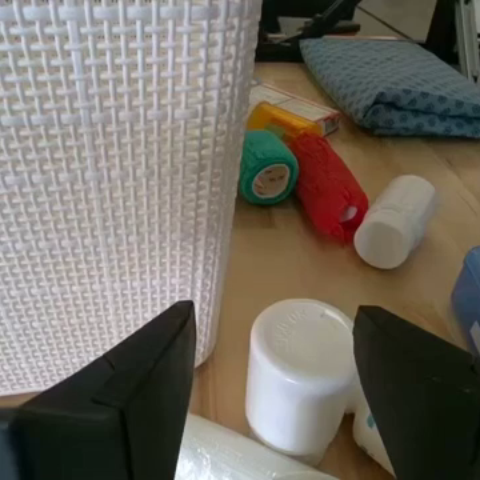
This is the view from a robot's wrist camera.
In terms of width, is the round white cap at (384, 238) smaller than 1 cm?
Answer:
No
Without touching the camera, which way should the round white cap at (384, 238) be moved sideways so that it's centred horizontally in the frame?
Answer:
left
